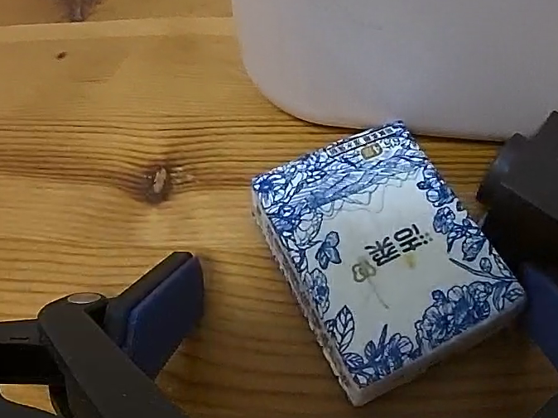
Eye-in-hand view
1. With the gripper opened to 0.024 m, will the blue-and-white flowered box located at (396, 280) fit between the fingers?
no
2. I want to know how far the blue-and-white flowered box located at (396, 280) is from the camera.
0.139 m
